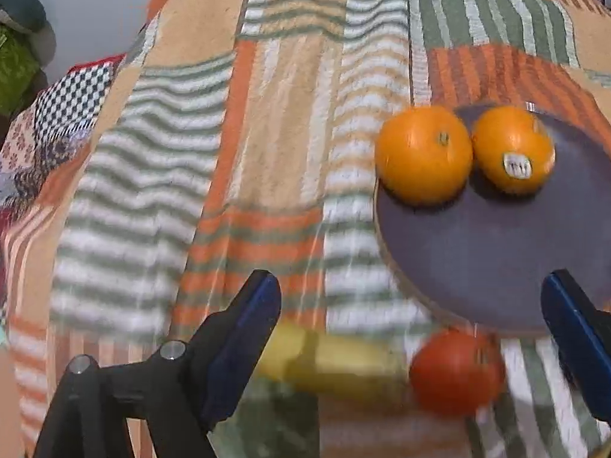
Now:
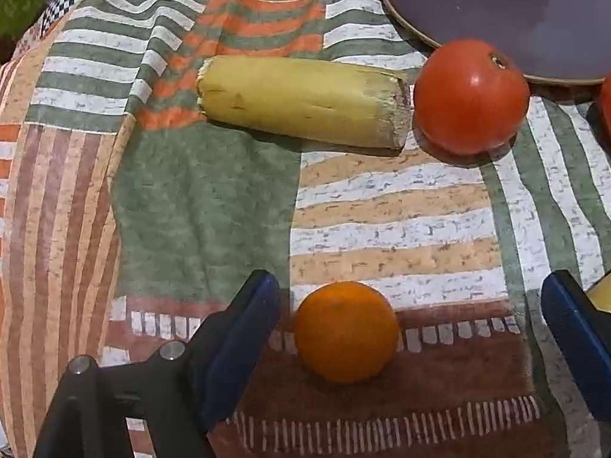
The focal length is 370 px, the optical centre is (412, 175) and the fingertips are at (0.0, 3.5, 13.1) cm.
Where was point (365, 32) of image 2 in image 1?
[363, 278]
